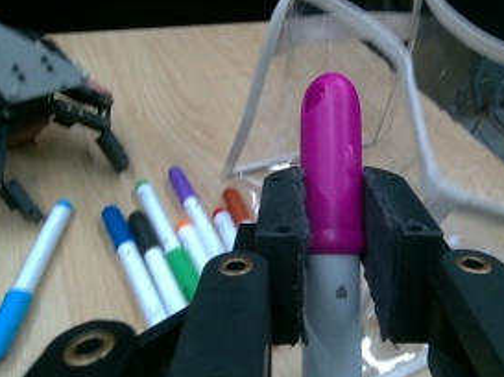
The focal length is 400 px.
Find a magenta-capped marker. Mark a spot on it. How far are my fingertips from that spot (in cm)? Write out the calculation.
Where the fingertips would meet: at (330, 195), depth ≈ 11.2 cm
Magenta-capped marker: at (329, 148), depth ≈ 10.6 cm
Ahead = object depth - fingertip depth = 10.6 - 11.2 = -0.6 cm
Right of the fingertips ≈ -0.1 cm
Down from the fingertips ≈ -1.3 cm
Distance = sqrt(ahead^2 + right^2 + down^2) = sqrt((-0.6)^2 + (-0.1)^2 + (-1.3)^2) = 1.4 cm
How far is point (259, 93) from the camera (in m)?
0.330
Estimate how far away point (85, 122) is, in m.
0.366
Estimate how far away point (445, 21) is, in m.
0.309
